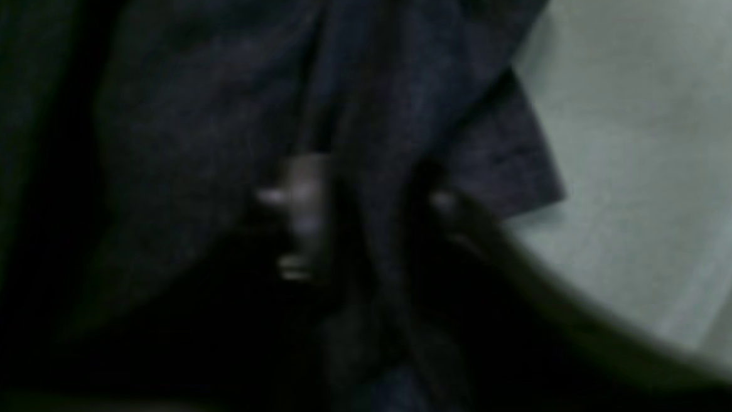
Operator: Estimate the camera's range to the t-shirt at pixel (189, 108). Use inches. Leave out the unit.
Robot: 4.6
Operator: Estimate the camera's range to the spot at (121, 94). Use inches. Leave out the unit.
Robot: 4.7
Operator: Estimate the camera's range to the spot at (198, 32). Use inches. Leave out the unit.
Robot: 4.7
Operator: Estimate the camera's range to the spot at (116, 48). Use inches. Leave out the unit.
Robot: 4.7
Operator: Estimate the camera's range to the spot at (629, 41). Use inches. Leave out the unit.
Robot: 5.0
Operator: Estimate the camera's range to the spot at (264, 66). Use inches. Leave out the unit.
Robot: 4.6
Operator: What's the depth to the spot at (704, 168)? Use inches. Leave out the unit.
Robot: 4.9
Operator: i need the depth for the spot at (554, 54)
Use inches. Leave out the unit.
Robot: 5.0
